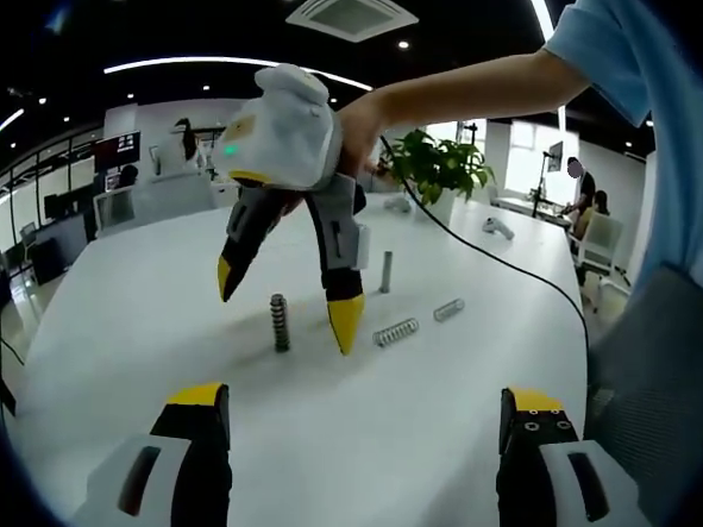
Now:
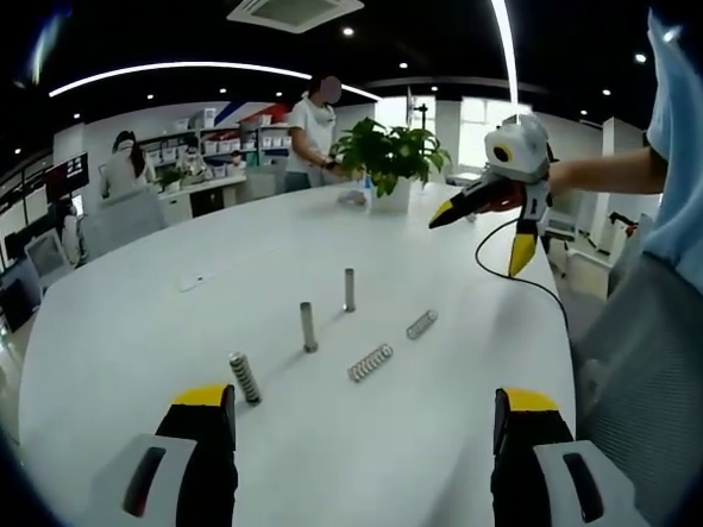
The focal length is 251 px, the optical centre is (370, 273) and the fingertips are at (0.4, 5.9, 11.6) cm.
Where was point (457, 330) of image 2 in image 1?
[481, 319]
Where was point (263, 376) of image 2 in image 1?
[295, 330]
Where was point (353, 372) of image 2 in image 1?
[380, 338]
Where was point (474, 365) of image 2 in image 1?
[492, 352]
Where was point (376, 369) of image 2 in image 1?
[402, 339]
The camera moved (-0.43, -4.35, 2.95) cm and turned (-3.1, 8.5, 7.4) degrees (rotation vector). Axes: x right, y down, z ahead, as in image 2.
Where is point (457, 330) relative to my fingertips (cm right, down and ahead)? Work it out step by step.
Match in image 1: (481, 319)
Lens distortion: small
Corrected for the turn = (481, 319) rotated by (3.1, -8.5, -7.4) degrees = (442, 292)
Disparity in y = 292 - 330 = -38 px
Pixels from centre = 292 - 273 = 19 px
Depth = (focal length * move down - pixels from centre * move ahead) / disparity = (251 * (-4.35) - 19 * 2.95) / (-38) = (-1091.85 - 56.05) / (-38) = -1147.9 / (-38) = 30.2 cm
Right of the camera ~ 11.2 cm
Down from the camera ~ 7.2 cm
Offset = (right, down, depth) - fingertips = (11.2, 7.2, 30.2) - (0.4, 5.9, 11.6) = (10.8, 1.3, 18.6) cm
Between the fingers? no
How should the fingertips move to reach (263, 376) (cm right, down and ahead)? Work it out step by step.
Match in image 1: (295, 330)
Lens distortion: too large to triangulate
Estimated depth ~ 22.0 cm
Right of the camera ~ -10.7 cm
Down from the camera ~ 10.3 cm
Offset = (right, down, depth) - fingertips = (-10.7, 10.3, 22.0) - (0.4, 5.9, 11.6) = (-11.1, 4.4, 10.4) cm
Between the fingers? no
